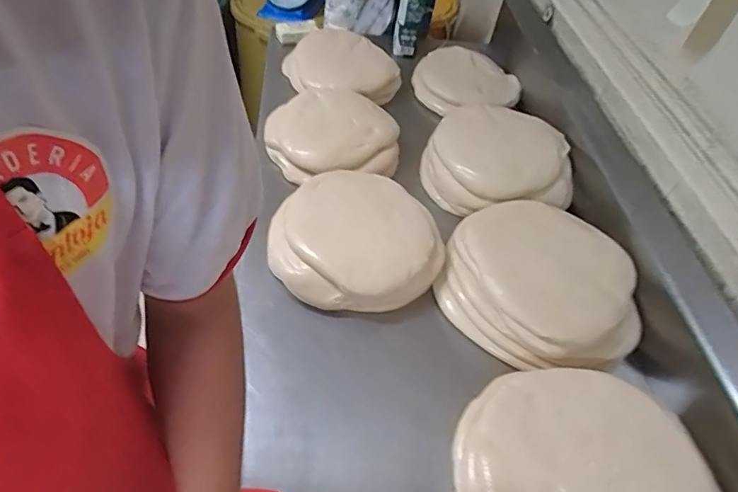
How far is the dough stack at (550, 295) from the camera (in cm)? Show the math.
Endpoints: (433, 284), (636, 284)
Actual span ≈ 32.1 cm
Span in pixels = 636 - 433 = 203 px
Focal length ≈ 510 px
Depth = focal length · actual span / span in pixels = 510 · 32.1 / 203 = 80.6 cm
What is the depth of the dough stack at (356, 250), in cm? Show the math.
Endpoints: (267, 242), (444, 242)
Actual span ≈ 29.9 cm
Span in pixels = 444 - 267 = 177 px
Depth = focal length · actual span / span in pixels = 510 · 29.9 / 177 = 86.2 cm
